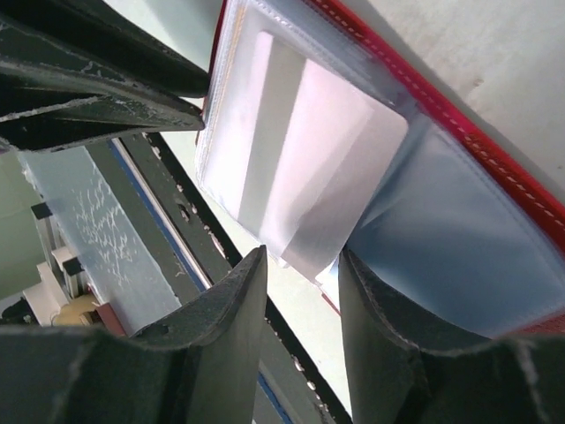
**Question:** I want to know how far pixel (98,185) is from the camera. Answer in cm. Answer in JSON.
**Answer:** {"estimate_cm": 39.1}

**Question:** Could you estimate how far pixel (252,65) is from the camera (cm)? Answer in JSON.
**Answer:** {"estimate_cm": 12.4}

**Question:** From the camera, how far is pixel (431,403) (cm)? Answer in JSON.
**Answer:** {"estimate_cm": 5.1}

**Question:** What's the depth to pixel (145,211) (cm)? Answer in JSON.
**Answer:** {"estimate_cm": 31.4}

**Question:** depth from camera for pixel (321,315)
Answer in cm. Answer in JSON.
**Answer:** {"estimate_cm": 19.0}

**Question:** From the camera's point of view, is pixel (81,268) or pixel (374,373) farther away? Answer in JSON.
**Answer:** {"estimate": "pixel (81,268)"}

